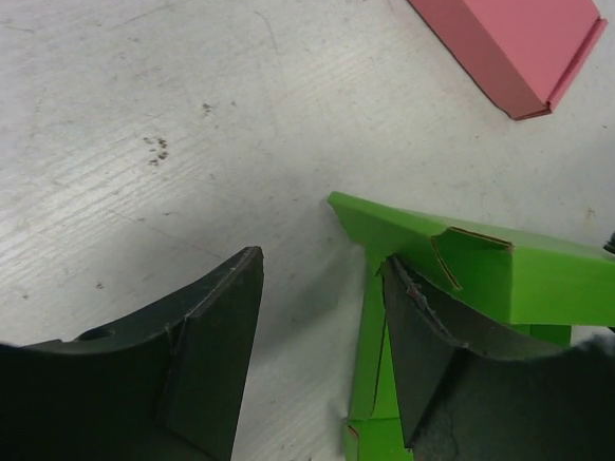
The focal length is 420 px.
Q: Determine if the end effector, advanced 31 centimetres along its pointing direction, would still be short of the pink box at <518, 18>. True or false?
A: False
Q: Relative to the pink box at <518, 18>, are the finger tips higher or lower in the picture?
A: In the picture, the finger tips appear lower than the pink box at <518, 18>.
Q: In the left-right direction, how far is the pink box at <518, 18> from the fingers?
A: That's 9.8 centimetres to the right.
